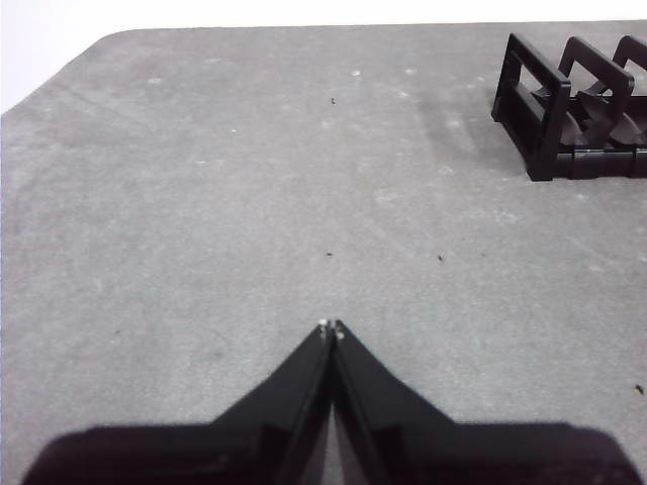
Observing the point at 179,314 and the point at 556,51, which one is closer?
the point at 179,314

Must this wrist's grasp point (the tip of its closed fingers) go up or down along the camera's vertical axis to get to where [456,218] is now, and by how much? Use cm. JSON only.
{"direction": "up", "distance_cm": 4.5}

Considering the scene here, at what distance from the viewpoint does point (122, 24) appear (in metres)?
0.712

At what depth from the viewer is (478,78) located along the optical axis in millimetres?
548

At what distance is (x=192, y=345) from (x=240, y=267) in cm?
6.4

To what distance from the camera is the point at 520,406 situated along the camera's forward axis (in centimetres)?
22.5

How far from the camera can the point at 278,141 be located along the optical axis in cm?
43.0

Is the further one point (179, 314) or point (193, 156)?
point (193, 156)

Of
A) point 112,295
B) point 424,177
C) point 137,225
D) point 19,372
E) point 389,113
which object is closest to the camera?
point 19,372

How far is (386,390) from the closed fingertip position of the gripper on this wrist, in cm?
4.5

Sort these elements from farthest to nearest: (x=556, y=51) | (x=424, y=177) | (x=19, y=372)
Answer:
(x=556, y=51)
(x=424, y=177)
(x=19, y=372)

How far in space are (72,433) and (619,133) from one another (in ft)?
1.411

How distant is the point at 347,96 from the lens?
0.510m

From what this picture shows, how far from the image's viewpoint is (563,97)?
0.334 metres

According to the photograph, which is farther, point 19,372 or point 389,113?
point 389,113

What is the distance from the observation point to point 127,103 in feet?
1.630

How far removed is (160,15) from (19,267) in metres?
0.547

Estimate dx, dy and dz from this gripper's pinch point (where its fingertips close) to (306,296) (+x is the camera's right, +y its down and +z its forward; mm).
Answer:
(-15, 6, 147)

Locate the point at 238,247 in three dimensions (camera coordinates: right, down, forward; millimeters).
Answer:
(-64, 3, 314)

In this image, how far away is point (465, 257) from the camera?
30.7 cm

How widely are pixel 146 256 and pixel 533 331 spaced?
24.5cm

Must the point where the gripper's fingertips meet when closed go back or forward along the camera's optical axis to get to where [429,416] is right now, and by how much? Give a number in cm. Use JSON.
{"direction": "back", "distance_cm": 5.3}

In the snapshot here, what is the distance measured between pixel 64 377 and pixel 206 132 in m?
0.270

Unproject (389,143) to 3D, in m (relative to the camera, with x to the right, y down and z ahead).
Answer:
(0.055, -0.092, 0.427)

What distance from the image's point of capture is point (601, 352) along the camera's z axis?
0.813 feet

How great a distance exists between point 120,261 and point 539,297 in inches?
10.48

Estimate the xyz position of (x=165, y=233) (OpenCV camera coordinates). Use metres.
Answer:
(-0.117, -0.006, 0.325)
